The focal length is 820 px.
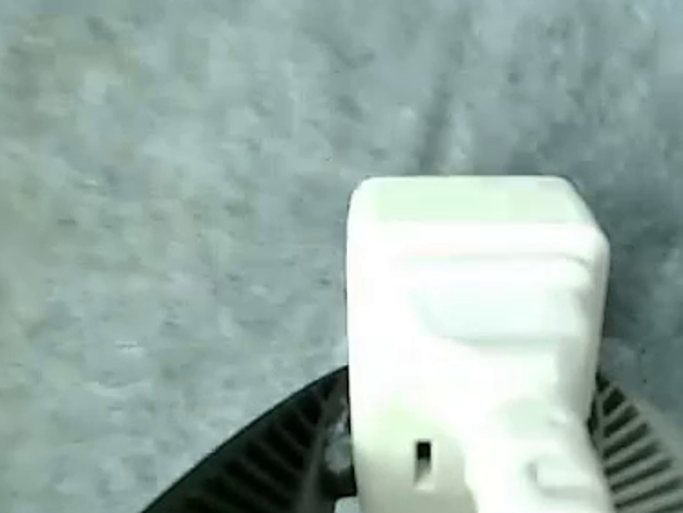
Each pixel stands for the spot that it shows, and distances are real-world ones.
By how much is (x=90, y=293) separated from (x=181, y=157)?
32 mm

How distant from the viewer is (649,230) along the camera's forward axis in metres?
0.129

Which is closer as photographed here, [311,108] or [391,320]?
[391,320]

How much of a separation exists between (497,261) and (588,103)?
4.0 centimetres

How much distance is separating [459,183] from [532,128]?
0.023 metres

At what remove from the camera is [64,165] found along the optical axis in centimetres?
14.4

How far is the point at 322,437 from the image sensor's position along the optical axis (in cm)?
11.4

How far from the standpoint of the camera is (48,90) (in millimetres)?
139

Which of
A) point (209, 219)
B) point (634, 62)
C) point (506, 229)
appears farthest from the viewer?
point (209, 219)

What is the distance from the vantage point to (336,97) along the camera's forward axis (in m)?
0.131

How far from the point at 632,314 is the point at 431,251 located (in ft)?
0.173

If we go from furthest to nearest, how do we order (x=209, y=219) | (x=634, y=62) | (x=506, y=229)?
(x=209, y=219)
(x=634, y=62)
(x=506, y=229)

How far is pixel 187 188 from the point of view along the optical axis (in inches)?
5.57

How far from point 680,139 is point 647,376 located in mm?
42

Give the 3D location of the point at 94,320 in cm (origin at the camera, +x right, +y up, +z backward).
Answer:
(-4.4, -1.2, -15.4)

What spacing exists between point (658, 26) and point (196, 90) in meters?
0.071

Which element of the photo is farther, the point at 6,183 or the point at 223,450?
the point at 6,183

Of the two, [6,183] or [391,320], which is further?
[6,183]

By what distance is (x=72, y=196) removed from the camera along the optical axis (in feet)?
0.478

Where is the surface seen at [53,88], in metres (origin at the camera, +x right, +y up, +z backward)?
(-0.046, 0.027, -0.139)

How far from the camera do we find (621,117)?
0.407 feet

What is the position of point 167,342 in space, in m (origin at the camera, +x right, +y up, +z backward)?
(-0.031, -0.016, -0.153)

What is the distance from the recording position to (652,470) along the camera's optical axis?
0.097 metres
